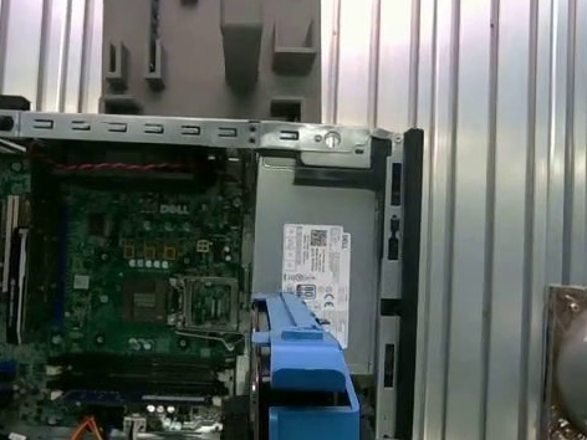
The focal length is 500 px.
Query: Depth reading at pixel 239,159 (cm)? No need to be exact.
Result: 37
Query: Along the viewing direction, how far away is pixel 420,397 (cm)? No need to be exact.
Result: 48
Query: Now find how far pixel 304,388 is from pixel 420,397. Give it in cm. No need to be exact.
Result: 40
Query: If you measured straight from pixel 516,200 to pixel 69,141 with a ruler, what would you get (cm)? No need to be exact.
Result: 41
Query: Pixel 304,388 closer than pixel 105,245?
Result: Yes.
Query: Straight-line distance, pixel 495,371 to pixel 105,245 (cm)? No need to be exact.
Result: 39
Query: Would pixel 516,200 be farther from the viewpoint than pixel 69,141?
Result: Yes.
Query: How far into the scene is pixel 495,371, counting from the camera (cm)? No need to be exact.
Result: 49
